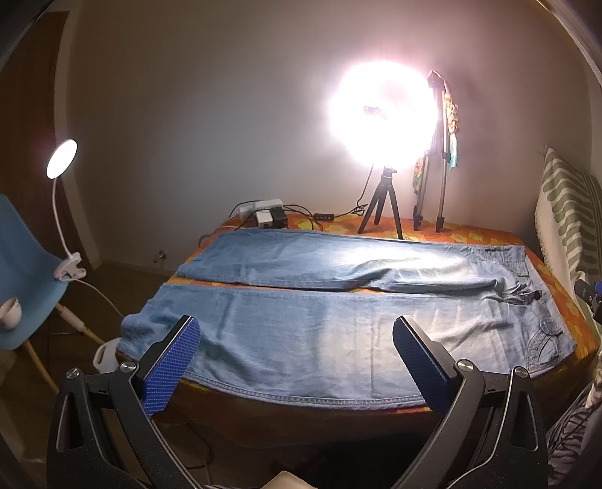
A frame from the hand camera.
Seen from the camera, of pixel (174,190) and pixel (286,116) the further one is pixel (174,190).
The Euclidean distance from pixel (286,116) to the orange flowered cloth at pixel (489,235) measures 80.2 centimetres.
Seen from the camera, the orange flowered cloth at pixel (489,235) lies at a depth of 61.6 centimetres.
